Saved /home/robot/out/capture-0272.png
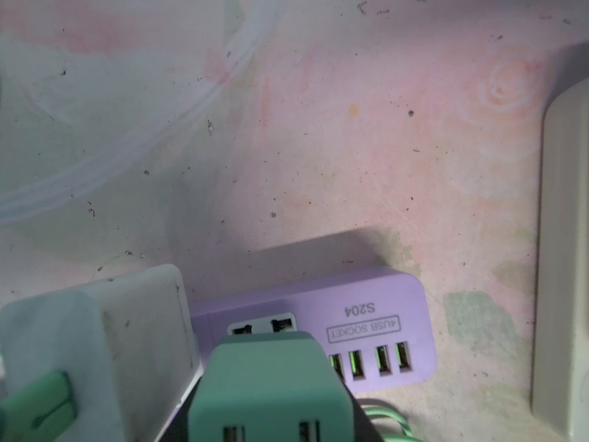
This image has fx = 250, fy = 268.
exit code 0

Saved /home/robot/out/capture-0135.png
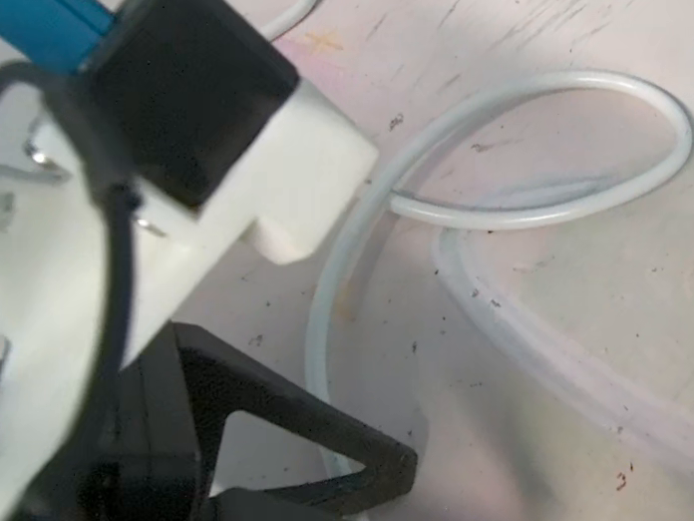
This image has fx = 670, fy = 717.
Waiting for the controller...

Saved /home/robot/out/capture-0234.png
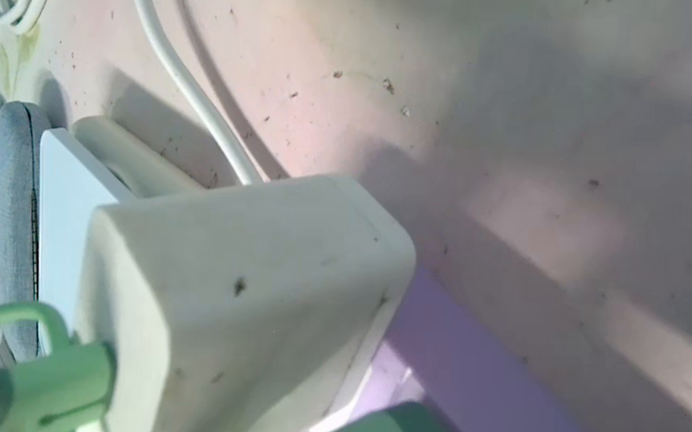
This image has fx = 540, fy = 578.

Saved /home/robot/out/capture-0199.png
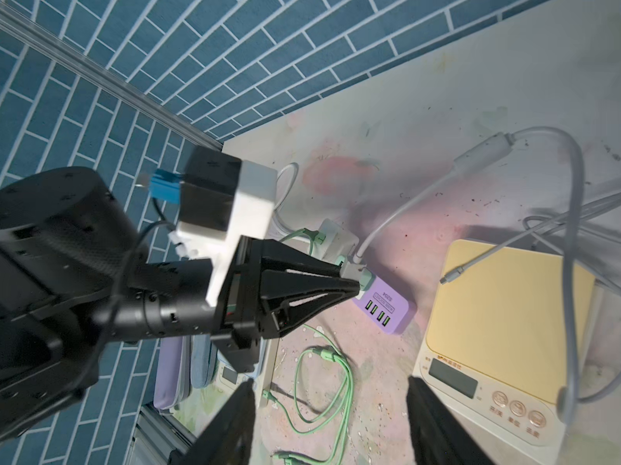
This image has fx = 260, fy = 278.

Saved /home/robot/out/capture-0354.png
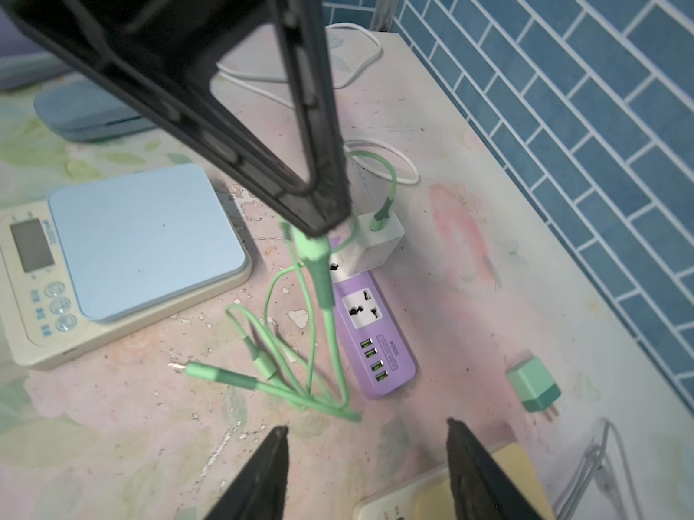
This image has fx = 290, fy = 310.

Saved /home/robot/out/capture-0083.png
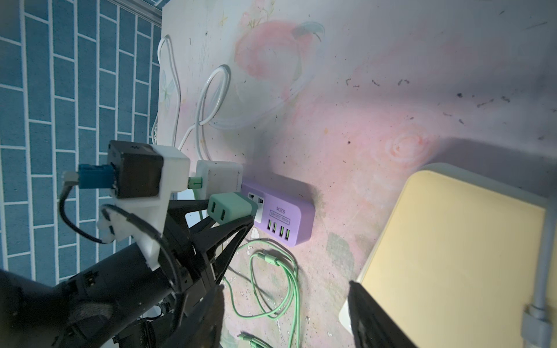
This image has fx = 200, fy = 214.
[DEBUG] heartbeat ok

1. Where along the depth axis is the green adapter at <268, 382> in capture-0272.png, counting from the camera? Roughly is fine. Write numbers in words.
six centimetres
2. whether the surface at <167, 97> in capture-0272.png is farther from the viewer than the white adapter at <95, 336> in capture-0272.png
yep
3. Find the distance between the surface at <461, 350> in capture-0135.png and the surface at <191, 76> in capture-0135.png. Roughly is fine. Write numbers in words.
fifteen centimetres
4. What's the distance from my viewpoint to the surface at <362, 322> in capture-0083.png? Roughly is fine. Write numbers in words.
eight centimetres
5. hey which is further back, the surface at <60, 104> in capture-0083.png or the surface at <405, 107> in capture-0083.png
the surface at <60, 104> in capture-0083.png
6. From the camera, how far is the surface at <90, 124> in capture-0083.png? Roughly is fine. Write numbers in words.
fifty-four centimetres
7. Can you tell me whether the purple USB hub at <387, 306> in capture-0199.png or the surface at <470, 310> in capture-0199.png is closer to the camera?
the surface at <470, 310> in capture-0199.png
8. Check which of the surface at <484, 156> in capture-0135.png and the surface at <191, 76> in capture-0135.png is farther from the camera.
the surface at <484, 156> in capture-0135.png
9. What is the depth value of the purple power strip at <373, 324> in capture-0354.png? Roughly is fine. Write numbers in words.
thirty centimetres
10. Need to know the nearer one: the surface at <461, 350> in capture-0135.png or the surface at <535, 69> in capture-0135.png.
the surface at <461, 350> in capture-0135.png
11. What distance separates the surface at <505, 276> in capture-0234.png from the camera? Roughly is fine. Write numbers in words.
fourteen centimetres
